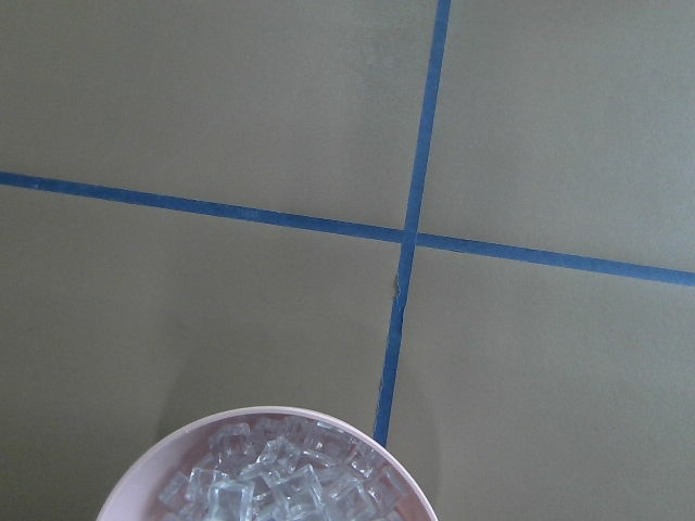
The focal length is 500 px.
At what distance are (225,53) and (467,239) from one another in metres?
0.238

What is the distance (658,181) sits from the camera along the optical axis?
1.248 ft

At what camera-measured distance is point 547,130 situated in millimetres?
385

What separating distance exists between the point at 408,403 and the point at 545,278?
138 mm

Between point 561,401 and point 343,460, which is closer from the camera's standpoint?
point 343,460

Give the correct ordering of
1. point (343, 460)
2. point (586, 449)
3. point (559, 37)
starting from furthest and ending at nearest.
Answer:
1. point (559, 37)
2. point (586, 449)
3. point (343, 460)

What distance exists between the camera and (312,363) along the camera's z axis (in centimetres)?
37.3

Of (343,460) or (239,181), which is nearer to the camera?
(343,460)

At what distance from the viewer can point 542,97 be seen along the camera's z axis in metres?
0.387

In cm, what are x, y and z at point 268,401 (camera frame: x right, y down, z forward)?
(-5.9, 10.5, 37.1)

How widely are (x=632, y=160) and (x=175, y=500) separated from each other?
40.6 centimetres

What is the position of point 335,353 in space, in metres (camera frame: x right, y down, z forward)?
(-0.010, 0.070, 0.374)

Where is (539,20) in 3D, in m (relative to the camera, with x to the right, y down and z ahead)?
(0.149, -0.187, 0.393)

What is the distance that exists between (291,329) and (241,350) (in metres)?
0.040

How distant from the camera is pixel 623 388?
1.209 feet

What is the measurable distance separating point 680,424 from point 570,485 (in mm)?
92

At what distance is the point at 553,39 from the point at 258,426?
0.361m

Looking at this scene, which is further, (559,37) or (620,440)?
(559,37)

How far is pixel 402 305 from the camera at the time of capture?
376mm

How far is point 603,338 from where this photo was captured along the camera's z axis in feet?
1.219

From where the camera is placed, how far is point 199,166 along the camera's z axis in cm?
38.7

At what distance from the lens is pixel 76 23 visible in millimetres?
399

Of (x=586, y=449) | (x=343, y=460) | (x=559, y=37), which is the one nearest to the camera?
(x=343, y=460)
